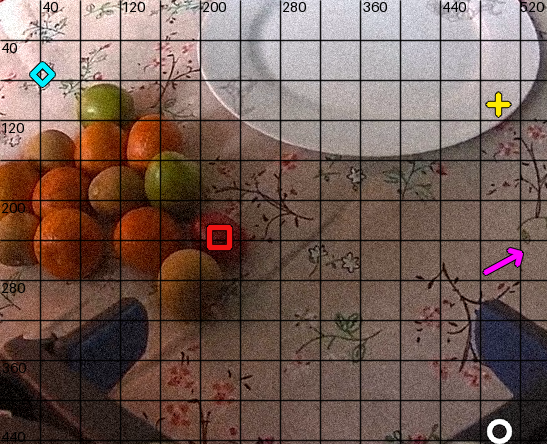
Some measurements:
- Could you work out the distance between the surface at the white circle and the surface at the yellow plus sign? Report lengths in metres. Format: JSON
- {"estimate_m": 0.221}
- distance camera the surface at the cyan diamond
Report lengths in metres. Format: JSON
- {"estimate_m": 0.319}
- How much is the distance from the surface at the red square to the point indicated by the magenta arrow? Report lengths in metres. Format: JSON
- {"estimate_m": 0.135}
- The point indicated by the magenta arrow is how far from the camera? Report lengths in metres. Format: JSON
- {"estimate_m": 0.217}
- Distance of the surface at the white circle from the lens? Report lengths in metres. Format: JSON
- {"estimate_m": 0.061}
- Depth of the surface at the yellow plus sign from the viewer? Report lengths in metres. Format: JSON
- {"estimate_m": 0.244}
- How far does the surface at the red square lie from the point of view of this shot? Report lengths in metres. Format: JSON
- {"estimate_m": 0.224}
